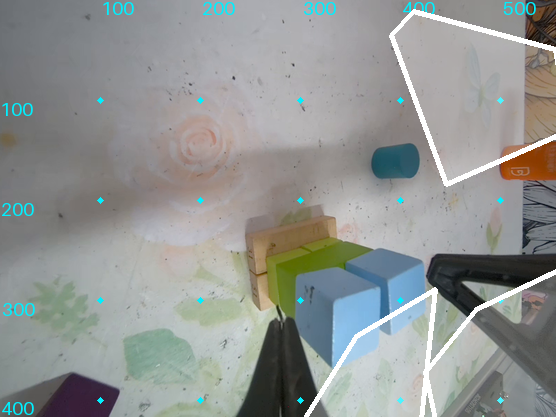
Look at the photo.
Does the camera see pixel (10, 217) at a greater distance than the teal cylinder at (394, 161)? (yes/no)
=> no
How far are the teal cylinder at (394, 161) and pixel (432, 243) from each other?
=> 14.7 cm
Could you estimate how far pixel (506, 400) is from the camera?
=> 43.9 cm
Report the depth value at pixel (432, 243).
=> 29.2 cm
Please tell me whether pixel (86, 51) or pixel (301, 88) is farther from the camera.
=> pixel (301, 88)
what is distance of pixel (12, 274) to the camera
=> 11.8 cm
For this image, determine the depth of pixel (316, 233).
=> 18.5 cm
